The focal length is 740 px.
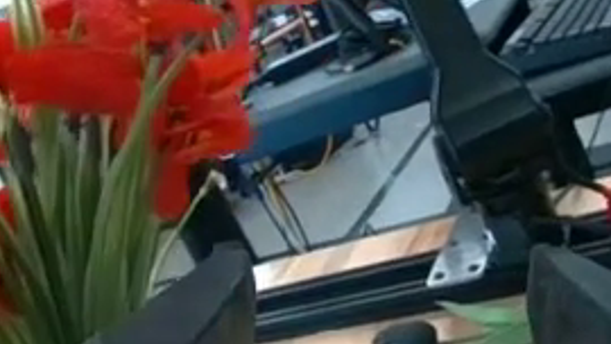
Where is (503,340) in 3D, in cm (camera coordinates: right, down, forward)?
(13.8, 11.7, 50.8)

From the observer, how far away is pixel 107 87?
15.9 centimetres

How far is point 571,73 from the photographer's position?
0.81 m

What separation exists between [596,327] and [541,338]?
0.02m

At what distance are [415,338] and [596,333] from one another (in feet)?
1.50

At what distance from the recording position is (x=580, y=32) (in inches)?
33.04

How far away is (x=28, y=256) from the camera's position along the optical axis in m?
0.16

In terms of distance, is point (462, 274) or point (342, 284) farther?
point (342, 284)

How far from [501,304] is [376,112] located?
0.43 metres

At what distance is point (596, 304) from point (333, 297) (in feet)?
1.98

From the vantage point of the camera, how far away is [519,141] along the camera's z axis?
0.53 metres

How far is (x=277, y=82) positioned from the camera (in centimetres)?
118.3

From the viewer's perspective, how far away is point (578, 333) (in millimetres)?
88

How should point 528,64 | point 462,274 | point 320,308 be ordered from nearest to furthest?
point 462,274 < point 320,308 < point 528,64

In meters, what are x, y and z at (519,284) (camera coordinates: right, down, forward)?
(0.165, 0.086, 0.564)

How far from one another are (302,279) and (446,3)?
1.128 ft

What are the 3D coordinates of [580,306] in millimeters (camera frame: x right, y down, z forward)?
(33, 16, 86)

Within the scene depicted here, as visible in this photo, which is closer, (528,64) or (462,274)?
(462,274)

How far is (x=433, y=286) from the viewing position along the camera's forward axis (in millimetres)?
593

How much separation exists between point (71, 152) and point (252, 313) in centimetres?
8.0

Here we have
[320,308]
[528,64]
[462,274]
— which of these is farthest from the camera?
[528,64]

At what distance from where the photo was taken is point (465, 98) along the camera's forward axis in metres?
0.53
